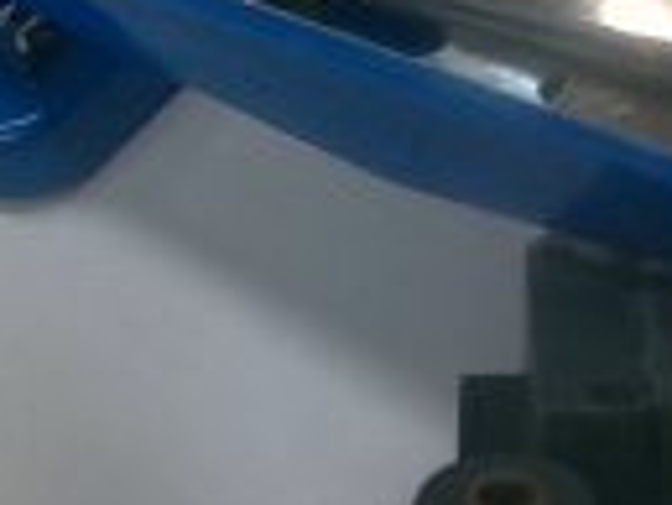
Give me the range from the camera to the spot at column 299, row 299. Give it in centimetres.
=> Close to 12.8 centimetres.
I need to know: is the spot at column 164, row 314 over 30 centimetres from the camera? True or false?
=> False
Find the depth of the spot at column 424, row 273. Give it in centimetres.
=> Looks like 12.7 centimetres.
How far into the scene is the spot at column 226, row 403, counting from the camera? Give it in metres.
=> The camera is 0.122 metres from the spot at column 226, row 403.
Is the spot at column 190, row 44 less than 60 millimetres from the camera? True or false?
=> False
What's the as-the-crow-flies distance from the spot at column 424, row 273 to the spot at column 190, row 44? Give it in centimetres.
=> My estimate is 3.6 centimetres.
